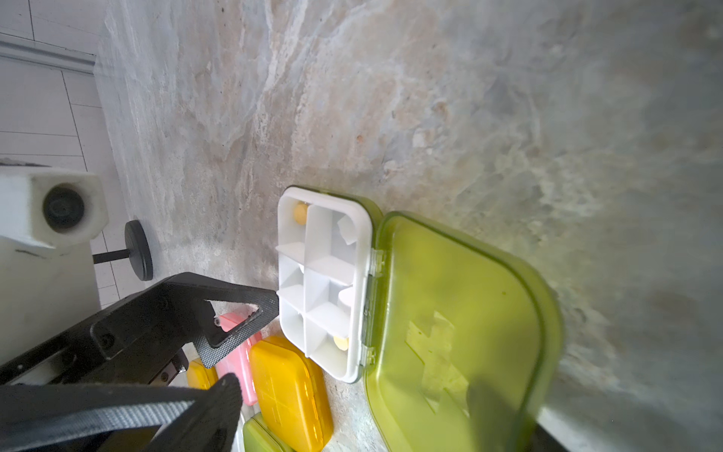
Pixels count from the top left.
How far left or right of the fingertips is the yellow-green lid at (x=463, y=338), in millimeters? Right: 47 mm
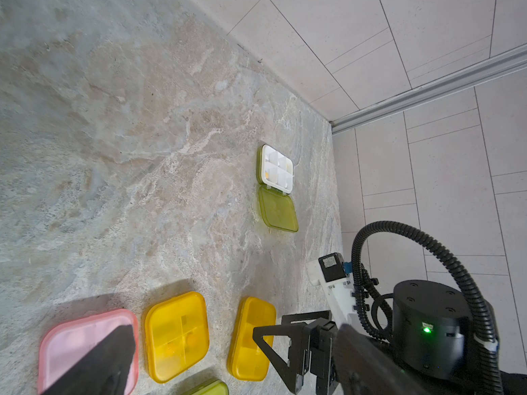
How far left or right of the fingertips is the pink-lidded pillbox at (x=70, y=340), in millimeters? Left: 129 mm
